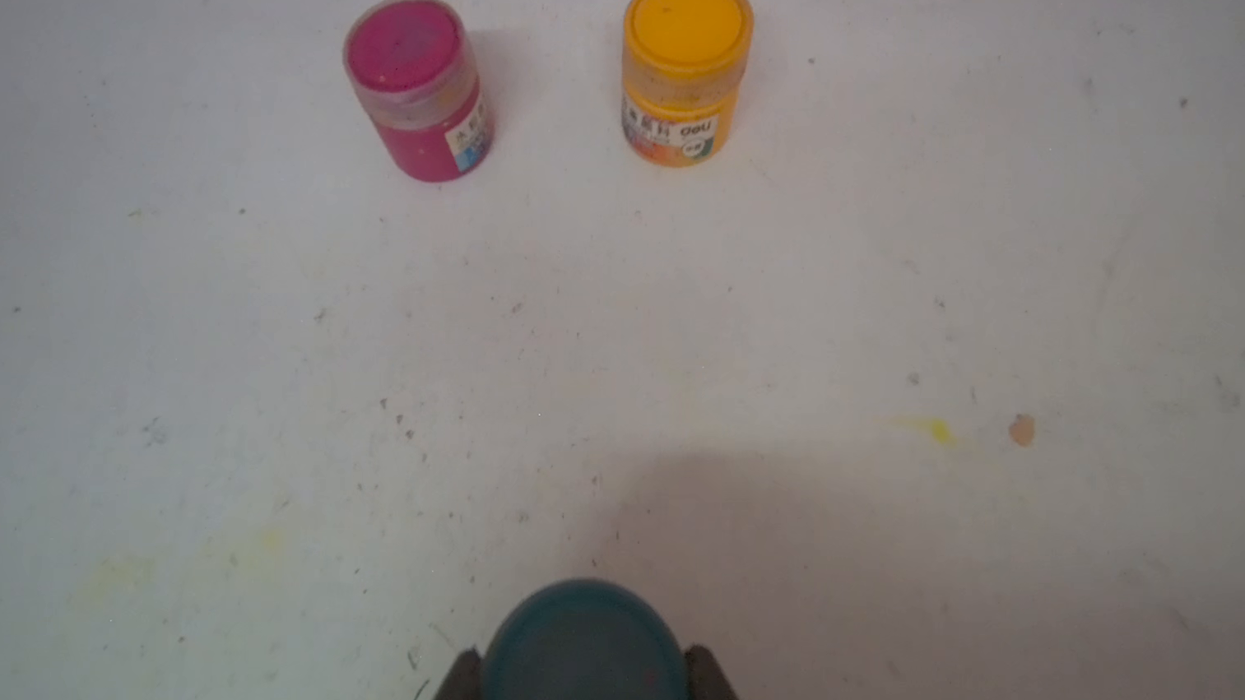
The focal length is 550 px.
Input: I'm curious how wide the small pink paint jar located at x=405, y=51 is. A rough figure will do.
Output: 3 centimeters
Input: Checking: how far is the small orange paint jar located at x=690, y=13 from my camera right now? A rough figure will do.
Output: 14 centimeters
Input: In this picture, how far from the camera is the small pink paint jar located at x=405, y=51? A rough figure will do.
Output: 14 centimeters
